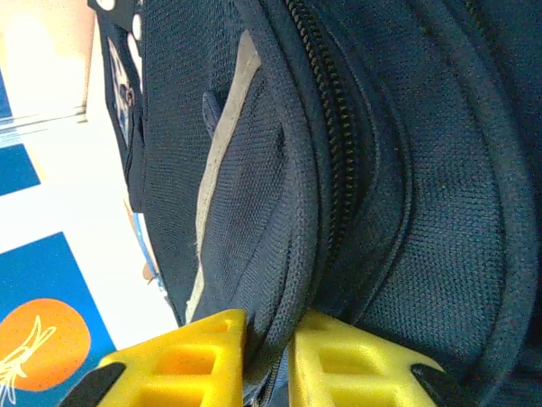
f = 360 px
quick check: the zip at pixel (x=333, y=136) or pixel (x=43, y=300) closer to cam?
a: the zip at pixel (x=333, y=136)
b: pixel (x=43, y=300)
a
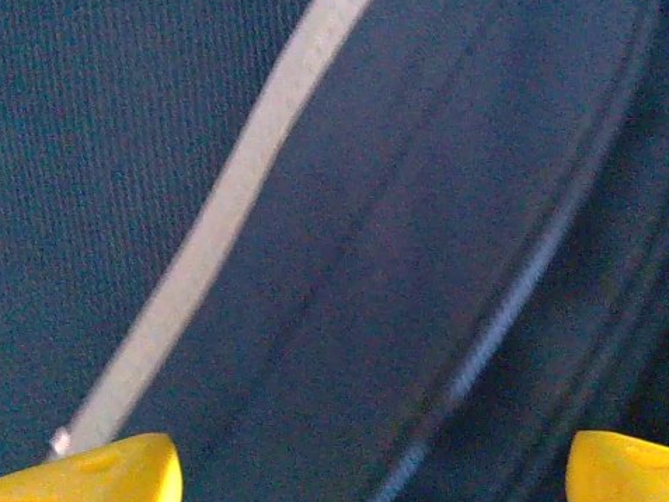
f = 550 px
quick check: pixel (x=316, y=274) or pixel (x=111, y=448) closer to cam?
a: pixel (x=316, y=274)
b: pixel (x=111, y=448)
b
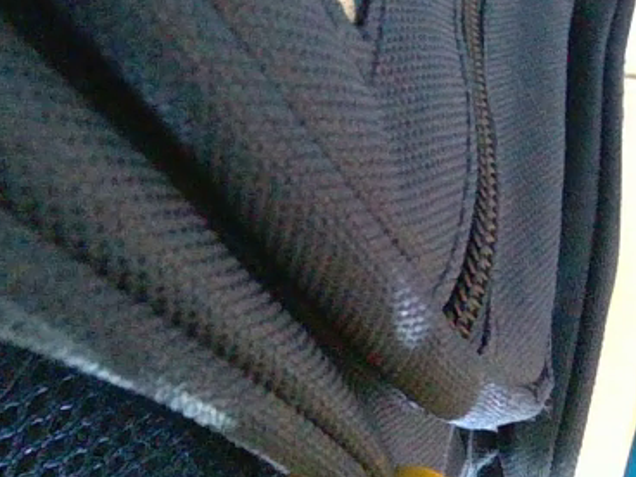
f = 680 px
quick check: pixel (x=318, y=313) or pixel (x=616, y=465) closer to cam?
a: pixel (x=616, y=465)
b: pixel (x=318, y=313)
b
